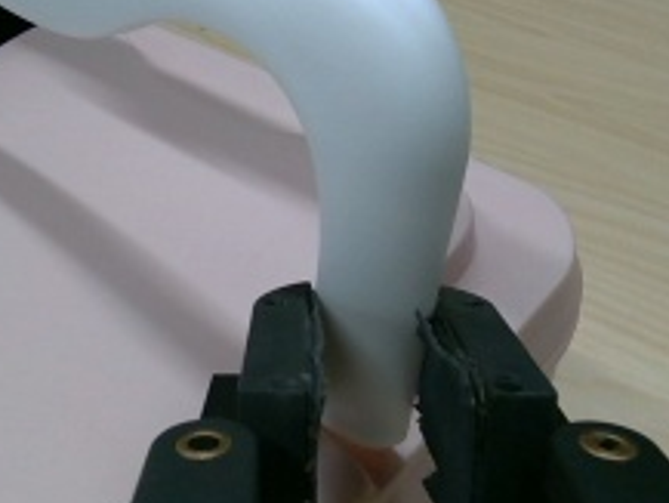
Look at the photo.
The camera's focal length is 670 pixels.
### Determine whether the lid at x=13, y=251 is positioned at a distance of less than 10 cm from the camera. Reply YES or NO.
NO

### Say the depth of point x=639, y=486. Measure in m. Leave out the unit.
0.061

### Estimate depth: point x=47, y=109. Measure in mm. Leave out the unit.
224

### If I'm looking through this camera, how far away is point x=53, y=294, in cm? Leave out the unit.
16.8

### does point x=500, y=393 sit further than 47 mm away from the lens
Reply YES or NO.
YES

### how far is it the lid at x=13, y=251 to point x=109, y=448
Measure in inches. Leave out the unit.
3.6

